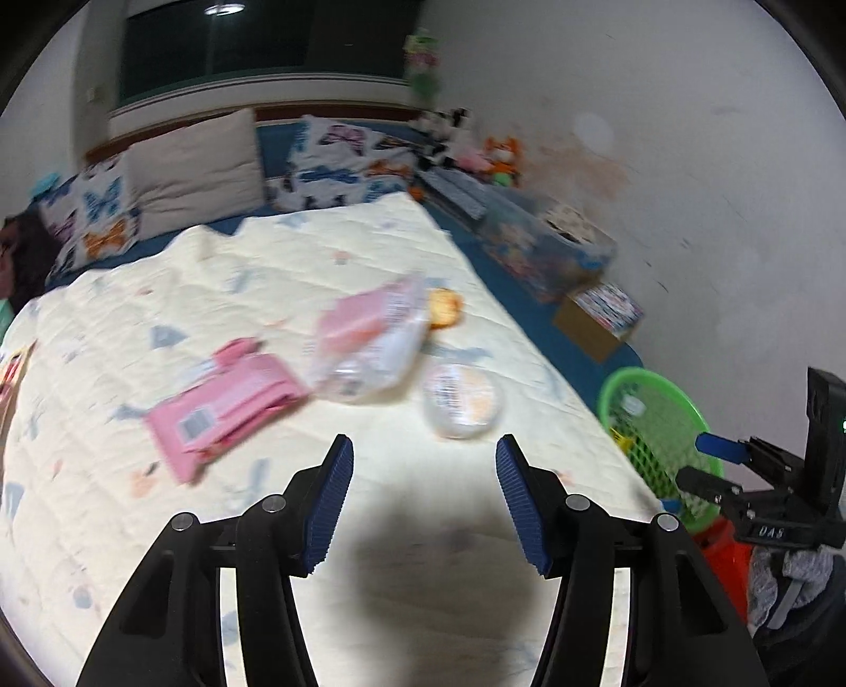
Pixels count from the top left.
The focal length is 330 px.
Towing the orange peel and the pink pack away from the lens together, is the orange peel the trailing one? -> no
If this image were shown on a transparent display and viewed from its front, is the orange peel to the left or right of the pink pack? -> right
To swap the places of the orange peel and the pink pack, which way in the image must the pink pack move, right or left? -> right
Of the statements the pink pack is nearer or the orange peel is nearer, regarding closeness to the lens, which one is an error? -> the orange peel is nearer
